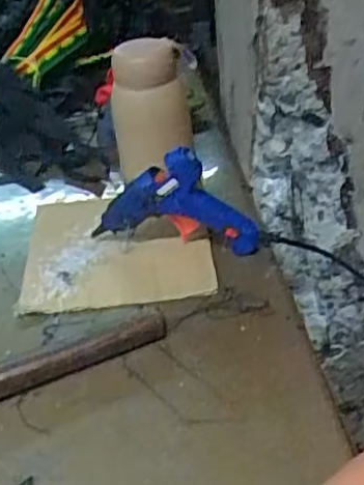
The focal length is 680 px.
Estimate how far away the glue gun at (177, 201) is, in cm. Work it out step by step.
Edges: (101, 215), (262, 237)
True size ≈ 13.2 cm
Apparent size = √((262 − 101)² + (237 − 215)²) = 162 px
Depth = focal length × true size / apparent size = 680 × 13.2 / 162 = 55.4 cm
